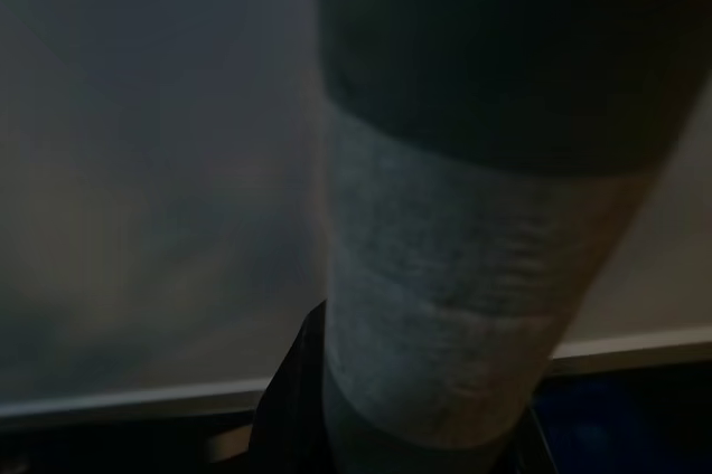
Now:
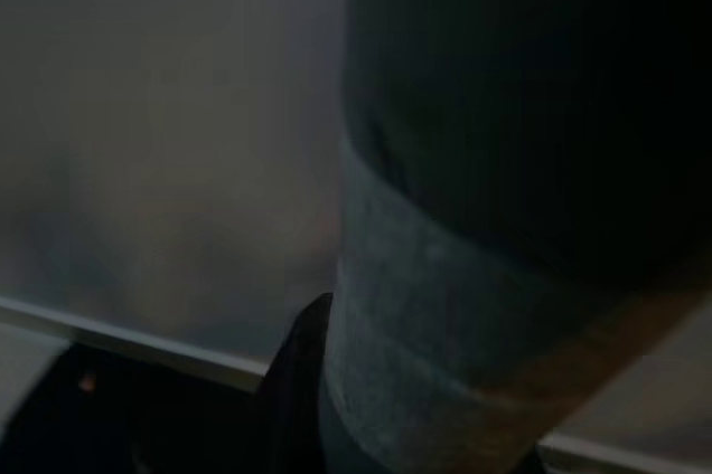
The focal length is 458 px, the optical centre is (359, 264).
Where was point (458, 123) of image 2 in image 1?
on the gripper
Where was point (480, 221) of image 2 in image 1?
on the gripper
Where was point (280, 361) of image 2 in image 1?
on the gripper
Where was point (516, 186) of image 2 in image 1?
on the gripper
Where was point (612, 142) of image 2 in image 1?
on the gripper
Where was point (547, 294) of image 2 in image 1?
on the gripper
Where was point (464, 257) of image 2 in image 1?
on the gripper
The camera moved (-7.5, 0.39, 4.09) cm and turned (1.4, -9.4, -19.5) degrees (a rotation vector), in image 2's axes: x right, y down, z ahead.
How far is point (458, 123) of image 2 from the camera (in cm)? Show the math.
Same point in image 1: it moves with the camera, so can't triangulate
Depth: about 4.7 cm
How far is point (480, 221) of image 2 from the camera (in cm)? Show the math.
Same point in image 1: it moves with the camera, so can't triangulate
Depth: about 5.4 cm
